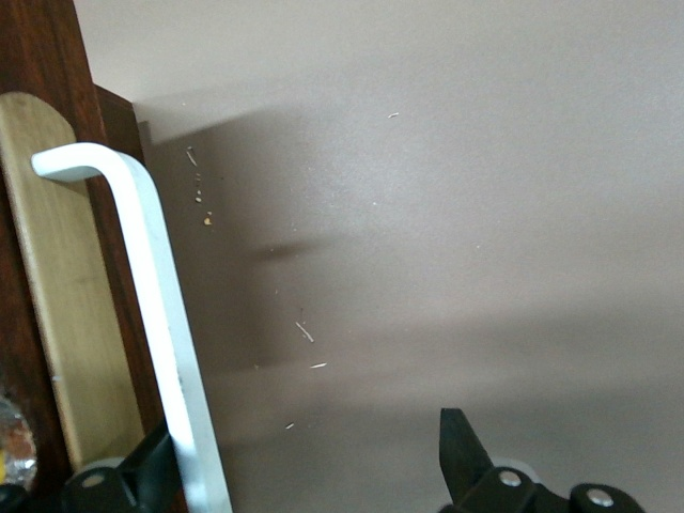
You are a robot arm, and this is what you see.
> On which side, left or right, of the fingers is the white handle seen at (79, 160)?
left
